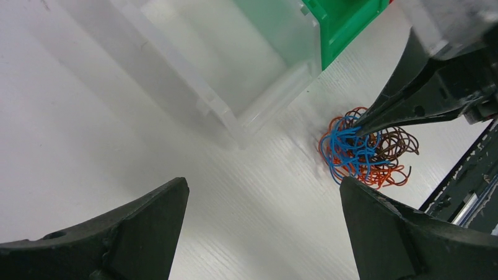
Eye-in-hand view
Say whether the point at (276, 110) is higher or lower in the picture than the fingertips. higher
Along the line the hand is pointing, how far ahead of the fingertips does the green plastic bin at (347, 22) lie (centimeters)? 19.6 cm
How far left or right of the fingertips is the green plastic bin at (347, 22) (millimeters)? 87 mm right
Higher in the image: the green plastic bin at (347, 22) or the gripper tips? the green plastic bin at (347, 22)
